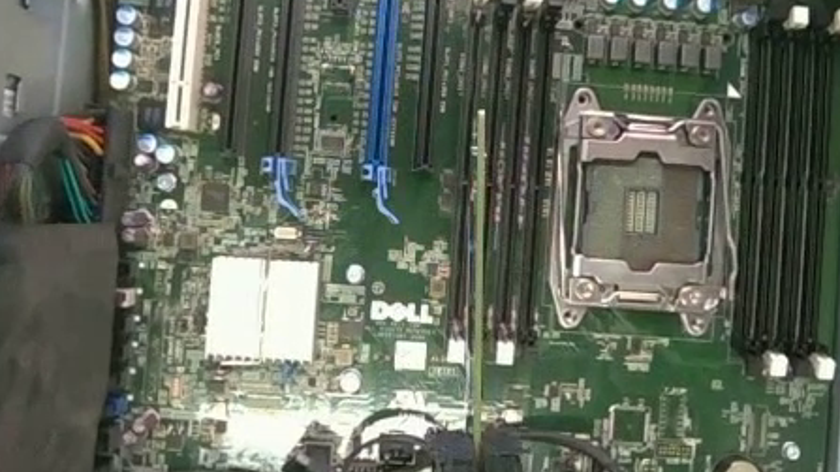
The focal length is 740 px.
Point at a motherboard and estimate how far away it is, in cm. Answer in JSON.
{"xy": [324, 34], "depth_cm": 31.9}
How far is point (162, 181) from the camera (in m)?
0.313
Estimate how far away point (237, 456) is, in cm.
31.2
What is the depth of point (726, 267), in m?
0.321
